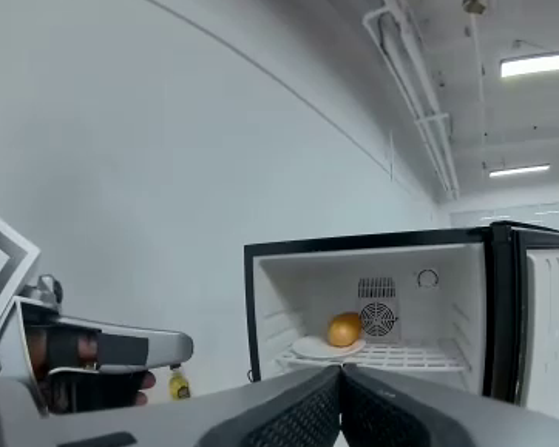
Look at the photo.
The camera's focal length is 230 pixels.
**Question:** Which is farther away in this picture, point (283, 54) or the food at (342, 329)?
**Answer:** point (283, 54)

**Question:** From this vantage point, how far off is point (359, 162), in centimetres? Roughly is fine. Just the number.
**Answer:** 162

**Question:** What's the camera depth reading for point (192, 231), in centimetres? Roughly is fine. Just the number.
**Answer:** 73

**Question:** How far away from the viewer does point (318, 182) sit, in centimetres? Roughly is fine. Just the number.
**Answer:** 123

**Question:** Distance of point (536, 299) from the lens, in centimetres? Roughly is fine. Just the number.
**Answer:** 16

